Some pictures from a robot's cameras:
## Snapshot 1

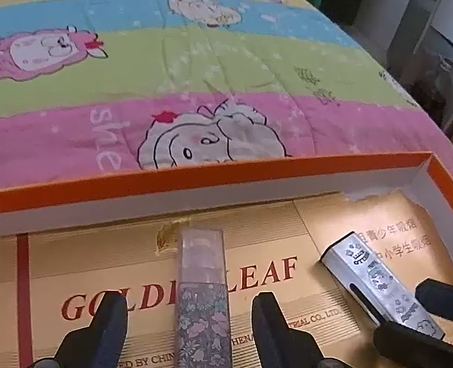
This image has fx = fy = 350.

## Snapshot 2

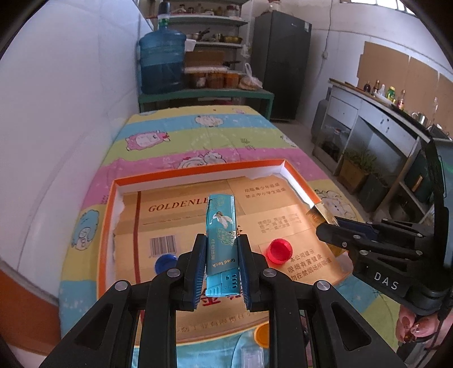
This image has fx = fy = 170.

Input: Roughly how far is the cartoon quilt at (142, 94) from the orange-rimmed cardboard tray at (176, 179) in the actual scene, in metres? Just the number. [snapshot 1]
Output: 0.113
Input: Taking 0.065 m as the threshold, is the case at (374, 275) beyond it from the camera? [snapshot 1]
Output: yes
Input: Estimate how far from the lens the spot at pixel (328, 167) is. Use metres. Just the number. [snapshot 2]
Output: 1.336
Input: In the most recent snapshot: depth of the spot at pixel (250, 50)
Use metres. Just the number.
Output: 1.502
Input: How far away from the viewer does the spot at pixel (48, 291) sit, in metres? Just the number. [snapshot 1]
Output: 0.133
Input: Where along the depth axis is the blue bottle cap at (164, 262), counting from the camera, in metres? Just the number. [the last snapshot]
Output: 0.170
